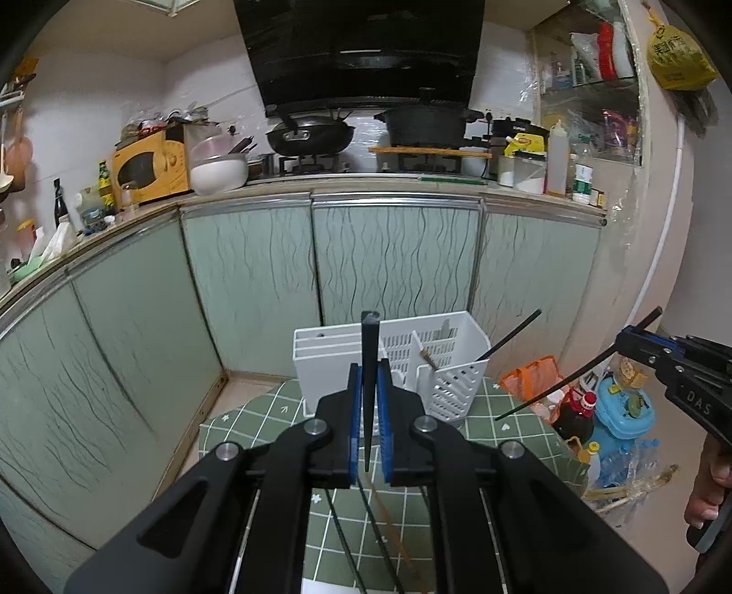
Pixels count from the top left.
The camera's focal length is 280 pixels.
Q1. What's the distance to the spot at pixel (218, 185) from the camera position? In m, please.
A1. 0.683 m

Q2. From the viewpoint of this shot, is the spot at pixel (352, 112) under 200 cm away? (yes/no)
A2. yes

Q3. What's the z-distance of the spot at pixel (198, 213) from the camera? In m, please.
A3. 0.720 m

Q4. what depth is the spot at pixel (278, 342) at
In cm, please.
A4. 94.0 cm

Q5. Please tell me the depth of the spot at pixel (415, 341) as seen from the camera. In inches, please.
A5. 14.8 in

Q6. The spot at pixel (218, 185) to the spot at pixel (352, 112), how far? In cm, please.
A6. 71.9 cm

